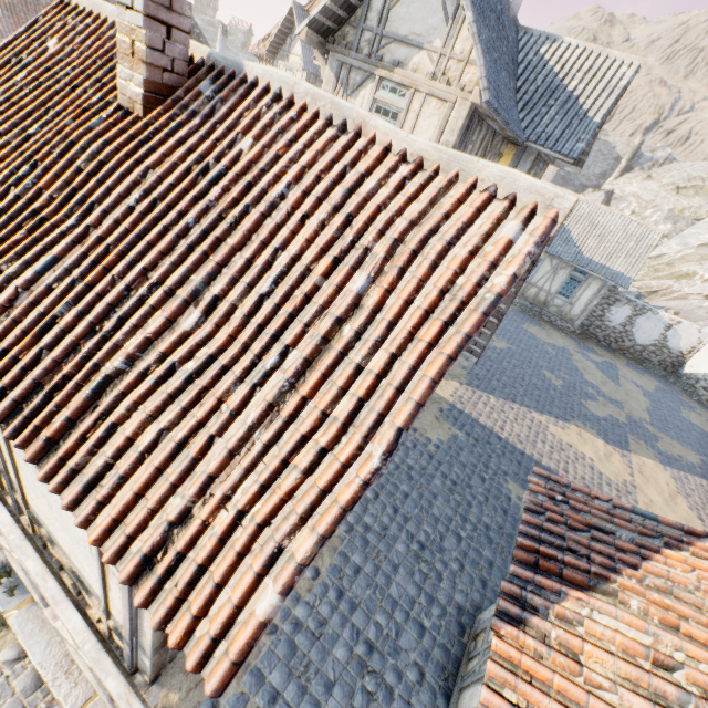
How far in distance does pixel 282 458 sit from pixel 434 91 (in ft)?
29.1

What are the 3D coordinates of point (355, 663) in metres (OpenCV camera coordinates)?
(0.02, 4.35, 4.98)

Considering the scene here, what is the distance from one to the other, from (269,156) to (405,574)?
666 cm

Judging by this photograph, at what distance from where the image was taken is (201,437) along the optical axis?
108 inches

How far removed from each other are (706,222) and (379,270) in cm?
4620

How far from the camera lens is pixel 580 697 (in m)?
2.53

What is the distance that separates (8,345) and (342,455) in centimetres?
333

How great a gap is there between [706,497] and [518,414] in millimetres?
6584

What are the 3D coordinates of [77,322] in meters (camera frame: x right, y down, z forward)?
(-2.55, -0.29, 3.27)

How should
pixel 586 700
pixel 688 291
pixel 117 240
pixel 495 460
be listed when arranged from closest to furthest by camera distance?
1. pixel 586 700
2. pixel 117 240
3. pixel 495 460
4. pixel 688 291

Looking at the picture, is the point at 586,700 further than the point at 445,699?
No

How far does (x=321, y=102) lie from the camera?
12.1ft

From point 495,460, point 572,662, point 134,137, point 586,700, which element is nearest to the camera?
point 586,700

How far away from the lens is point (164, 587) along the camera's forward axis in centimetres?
246

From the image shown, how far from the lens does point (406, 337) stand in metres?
2.74

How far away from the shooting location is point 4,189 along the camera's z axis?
13.1ft

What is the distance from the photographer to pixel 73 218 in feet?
12.1

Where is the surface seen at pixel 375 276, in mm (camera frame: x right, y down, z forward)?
(182, -657, 2982)

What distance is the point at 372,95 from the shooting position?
28.5ft

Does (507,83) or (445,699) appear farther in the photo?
(507,83)

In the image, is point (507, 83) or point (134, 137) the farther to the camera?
point (507, 83)

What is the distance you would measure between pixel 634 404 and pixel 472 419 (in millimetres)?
10126

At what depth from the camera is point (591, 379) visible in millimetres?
16156
